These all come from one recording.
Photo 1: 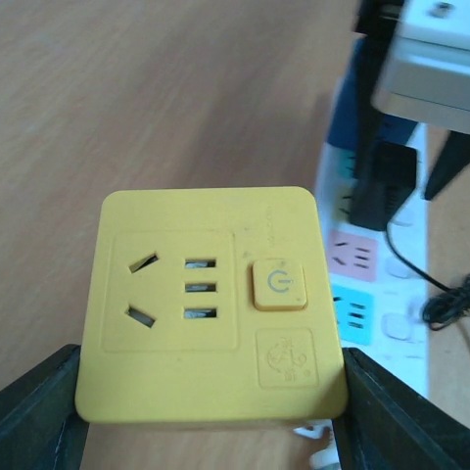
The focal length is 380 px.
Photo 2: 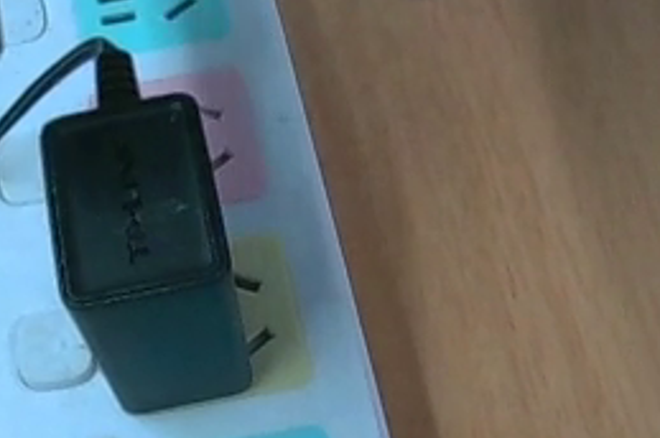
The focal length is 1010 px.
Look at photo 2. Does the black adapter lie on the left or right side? Left.
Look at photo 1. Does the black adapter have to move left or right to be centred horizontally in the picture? Left.
